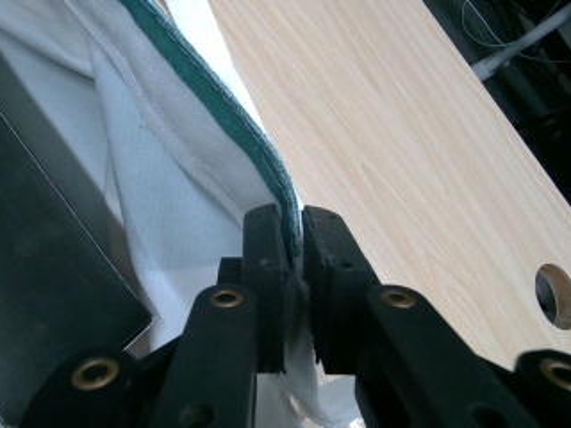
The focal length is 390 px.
Depth-wise, of the surface at column 52, row 100 and the surface at column 104, row 296, the nearer is the surface at column 104, row 296.
Depth-wise, of the surface at column 90, row 191 and the surface at column 74, row 343, the nearer is the surface at column 74, row 343.
Depth-wise, of the surface at column 373, row 302 and the surface at column 395, row 40, the nearer is the surface at column 373, row 302.
The estimated depth of the surface at column 432, row 91 from the camera is 319mm.
